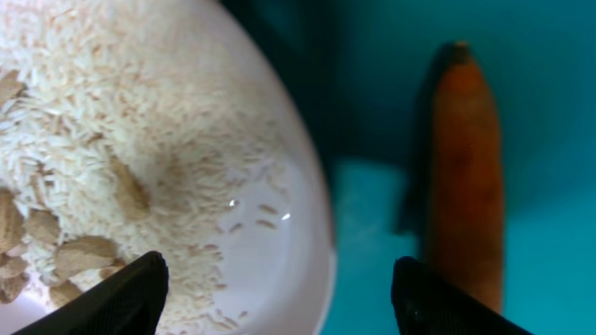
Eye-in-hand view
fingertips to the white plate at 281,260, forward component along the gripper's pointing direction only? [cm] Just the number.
1.9
